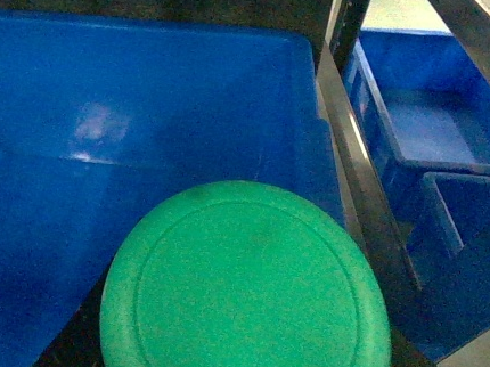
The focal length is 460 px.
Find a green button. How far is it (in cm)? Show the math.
Location: (243, 292)
Endpoints: (105, 287), (378, 287)
Size in pixels = 378 − 105 = 273 px
Actual size ≈ 4.1 cm
Depth = focal length × actual size / size in pixels = 460 × 4.1 / 273 = 6.9 cm
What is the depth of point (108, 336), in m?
0.063
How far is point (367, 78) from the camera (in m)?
0.899
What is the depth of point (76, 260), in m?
0.405
